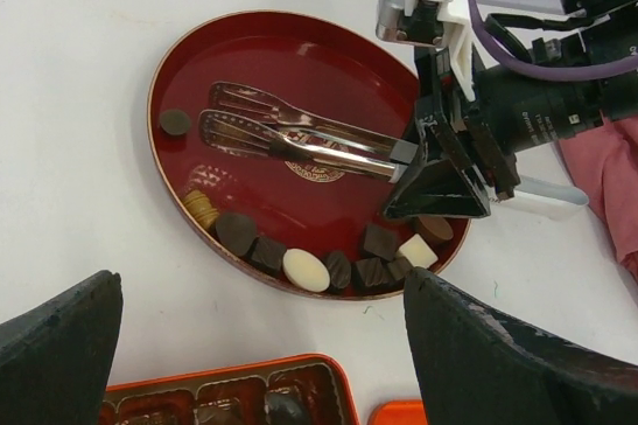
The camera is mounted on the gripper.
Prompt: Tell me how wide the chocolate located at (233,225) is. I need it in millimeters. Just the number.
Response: 31

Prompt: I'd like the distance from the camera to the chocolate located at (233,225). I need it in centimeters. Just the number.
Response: 37.1

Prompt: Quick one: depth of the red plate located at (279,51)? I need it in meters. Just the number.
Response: 0.499

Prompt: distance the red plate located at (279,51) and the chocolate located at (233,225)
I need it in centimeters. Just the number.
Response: 21.5

